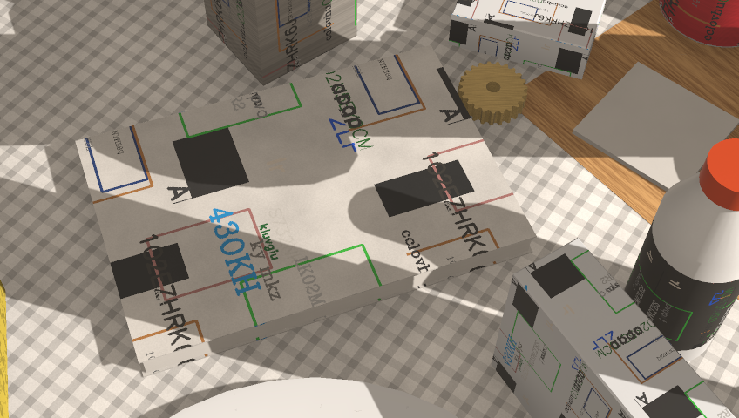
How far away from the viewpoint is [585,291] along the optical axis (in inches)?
19.20

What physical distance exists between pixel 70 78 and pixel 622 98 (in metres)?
0.34

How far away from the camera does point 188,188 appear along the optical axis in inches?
23.99

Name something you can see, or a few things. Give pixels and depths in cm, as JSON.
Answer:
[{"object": "gear", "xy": [492, 93], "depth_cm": 65.9}]

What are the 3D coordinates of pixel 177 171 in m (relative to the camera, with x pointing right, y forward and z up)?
(-0.109, 0.616, 0.021)

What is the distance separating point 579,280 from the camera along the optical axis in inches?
19.32

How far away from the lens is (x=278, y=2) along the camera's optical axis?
2.060ft

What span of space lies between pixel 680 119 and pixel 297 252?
0.25 metres

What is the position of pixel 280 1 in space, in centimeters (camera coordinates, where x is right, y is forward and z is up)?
(-5.2, 62.8, 12.0)

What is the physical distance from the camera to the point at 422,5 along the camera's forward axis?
28.25 inches

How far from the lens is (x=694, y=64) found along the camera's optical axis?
2.267 ft

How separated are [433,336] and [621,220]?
134 mm

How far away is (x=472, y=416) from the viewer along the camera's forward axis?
55.2 cm

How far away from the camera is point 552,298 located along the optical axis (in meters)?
0.48

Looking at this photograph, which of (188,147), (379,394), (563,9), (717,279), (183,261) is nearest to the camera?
(717,279)

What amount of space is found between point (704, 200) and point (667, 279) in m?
0.05

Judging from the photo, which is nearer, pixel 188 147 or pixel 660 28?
pixel 188 147

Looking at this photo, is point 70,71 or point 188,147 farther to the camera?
point 70,71
